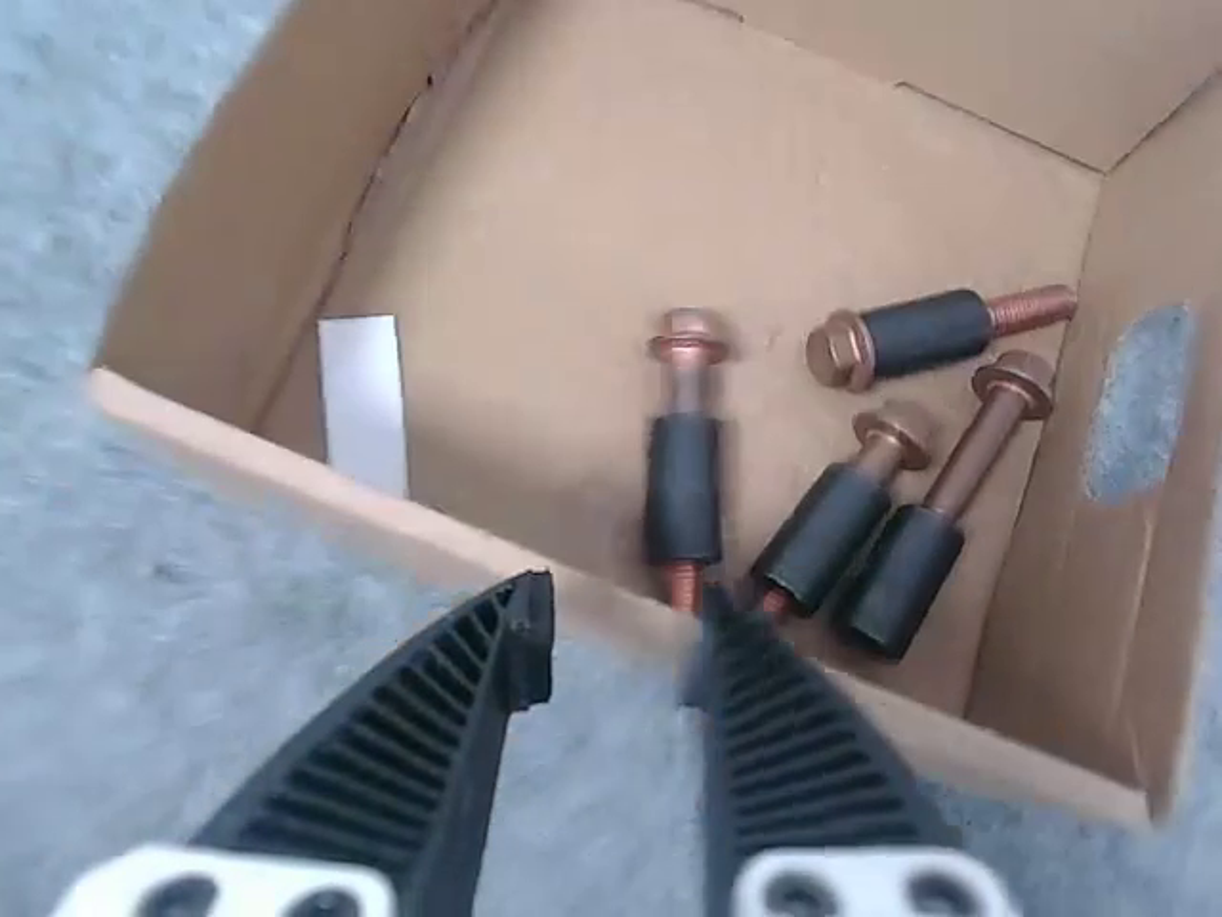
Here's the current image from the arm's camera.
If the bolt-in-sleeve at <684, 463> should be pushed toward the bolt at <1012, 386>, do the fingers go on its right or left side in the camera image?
left
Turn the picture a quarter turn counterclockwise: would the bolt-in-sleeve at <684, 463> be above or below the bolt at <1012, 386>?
below
